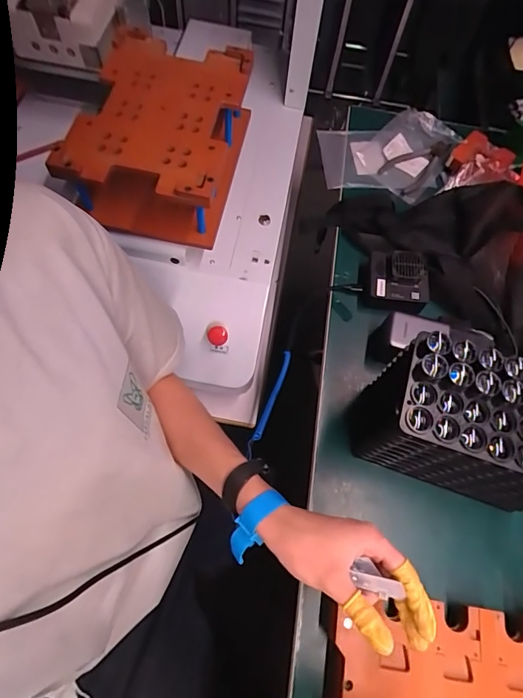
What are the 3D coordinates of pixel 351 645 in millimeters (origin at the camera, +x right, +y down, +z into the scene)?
(84, 278, 393)

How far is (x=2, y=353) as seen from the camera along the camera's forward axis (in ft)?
0.764

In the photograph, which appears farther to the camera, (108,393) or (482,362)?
(482,362)

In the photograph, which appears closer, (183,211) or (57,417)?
(57,417)

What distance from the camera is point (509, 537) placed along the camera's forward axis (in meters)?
0.468

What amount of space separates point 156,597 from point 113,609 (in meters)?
0.104

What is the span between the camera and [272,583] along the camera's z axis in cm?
63.9

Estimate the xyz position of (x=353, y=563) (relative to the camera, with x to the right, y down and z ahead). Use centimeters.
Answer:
(7.8, 18.2, 35.3)

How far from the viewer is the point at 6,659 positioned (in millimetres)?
269

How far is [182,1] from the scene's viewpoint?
122.9 cm

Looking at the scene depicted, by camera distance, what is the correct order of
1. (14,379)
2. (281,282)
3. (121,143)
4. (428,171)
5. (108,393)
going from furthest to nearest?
(281,282)
(428,171)
(121,143)
(108,393)
(14,379)

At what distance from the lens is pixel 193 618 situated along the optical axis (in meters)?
0.651

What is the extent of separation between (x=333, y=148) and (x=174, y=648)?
81.8 cm

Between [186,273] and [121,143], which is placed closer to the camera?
[121,143]

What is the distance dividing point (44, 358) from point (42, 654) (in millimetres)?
233

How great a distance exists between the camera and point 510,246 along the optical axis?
21.49 inches

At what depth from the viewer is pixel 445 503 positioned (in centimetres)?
47.9

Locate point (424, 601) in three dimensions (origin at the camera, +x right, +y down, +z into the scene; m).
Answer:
(0.132, 0.205, 0.339)

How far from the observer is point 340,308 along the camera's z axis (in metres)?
0.570

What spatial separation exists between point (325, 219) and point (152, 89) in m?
0.281

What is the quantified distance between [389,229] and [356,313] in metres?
0.131

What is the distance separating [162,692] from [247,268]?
63.3cm

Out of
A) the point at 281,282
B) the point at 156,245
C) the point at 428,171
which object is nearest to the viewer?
the point at 156,245
